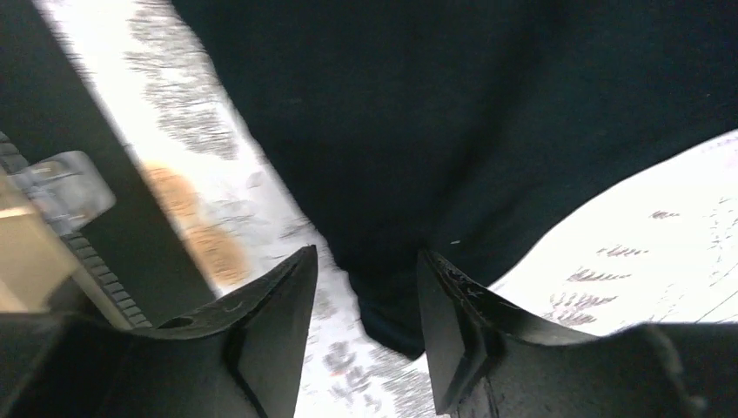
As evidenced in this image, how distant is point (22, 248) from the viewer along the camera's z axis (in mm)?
184

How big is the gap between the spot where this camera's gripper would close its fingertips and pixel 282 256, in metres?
0.061

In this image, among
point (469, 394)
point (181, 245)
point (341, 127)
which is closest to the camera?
point (469, 394)

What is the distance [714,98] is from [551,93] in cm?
4.1

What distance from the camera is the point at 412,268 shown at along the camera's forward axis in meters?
0.158

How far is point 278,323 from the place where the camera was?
0.299 feet

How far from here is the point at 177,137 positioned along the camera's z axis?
0.167 metres

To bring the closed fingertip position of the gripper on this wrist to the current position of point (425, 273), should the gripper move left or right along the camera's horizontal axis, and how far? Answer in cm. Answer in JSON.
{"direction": "right", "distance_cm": 2.1}

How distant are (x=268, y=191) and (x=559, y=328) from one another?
134mm

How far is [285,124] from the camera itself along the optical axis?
0.453 ft

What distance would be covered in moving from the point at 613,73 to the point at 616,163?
0.103 feet

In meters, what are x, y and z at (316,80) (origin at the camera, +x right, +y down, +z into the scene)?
(-0.018, -0.045, 0.126)

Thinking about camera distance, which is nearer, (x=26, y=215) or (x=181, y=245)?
(x=26, y=215)

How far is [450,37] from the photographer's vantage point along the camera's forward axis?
109 mm

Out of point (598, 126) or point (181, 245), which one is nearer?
point (598, 126)

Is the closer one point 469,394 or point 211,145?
point 469,394

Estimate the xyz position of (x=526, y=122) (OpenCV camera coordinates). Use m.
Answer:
(0.048, -0.028, 0.114)

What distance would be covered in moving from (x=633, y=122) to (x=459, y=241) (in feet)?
0.222

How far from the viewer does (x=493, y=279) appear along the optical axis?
162 millimetres

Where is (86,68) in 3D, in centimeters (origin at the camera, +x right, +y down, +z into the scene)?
(-12.2, -6.2, 15.9)

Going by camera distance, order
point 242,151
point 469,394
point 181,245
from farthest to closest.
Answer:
point 181,245 > point 242,151 > point 469,394

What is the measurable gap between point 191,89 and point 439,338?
13.6 cm

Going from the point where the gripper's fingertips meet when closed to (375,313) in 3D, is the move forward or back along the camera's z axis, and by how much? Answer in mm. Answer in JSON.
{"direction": "forward", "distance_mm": 19}

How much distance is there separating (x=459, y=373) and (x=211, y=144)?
0.139m

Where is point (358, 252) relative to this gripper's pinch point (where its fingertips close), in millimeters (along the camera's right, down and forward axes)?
(-3, -2, 7)

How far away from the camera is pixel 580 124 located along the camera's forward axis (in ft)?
0.368

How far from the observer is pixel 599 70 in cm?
10.2
